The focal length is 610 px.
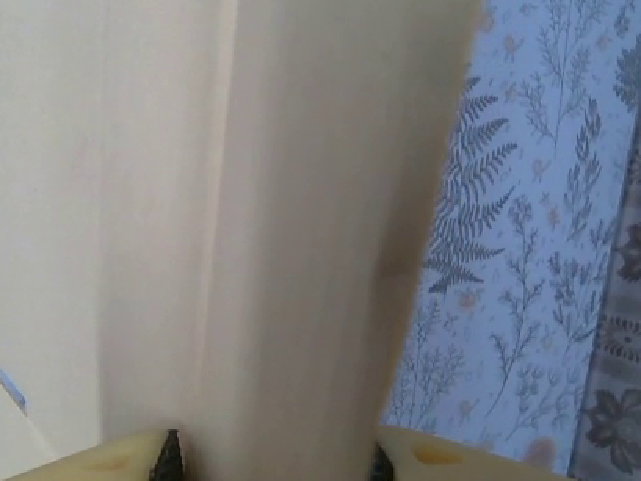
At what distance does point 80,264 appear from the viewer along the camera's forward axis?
0.449 ft

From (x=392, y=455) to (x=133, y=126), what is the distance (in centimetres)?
7.5

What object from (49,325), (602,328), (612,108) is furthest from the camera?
(602,328)

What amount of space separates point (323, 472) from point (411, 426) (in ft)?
1.184

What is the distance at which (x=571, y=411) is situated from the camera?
0.514 meters

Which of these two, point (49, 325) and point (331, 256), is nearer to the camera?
point (331, 256)

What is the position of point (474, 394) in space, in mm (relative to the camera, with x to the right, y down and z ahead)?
(108, 109, 449)

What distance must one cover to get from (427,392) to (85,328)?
32.2 centimetres

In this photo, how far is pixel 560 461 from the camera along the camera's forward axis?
51.8cm

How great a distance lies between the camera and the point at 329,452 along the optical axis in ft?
0.254

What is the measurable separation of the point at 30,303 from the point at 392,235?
11.6cm

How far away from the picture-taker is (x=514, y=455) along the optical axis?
0.485 meters

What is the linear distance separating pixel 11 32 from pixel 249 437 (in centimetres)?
10.8

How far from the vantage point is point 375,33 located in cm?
6.4

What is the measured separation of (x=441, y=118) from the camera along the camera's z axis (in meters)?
0.065

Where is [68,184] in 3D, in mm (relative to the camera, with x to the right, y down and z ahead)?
(-57, -13, 133)

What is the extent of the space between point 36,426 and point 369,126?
0.442 feet

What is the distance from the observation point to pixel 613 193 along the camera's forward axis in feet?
1.635

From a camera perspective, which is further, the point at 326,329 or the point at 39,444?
the point at 39,444

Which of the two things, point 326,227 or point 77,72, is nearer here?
point 326,227

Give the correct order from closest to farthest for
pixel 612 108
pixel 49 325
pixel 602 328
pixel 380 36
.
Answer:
pixel 380 36 → pixel 49 325 → pixel 612 108 → pixel 602 328

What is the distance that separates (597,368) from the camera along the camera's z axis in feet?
1.785

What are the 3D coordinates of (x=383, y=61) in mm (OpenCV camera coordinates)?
(6, -19, 64)
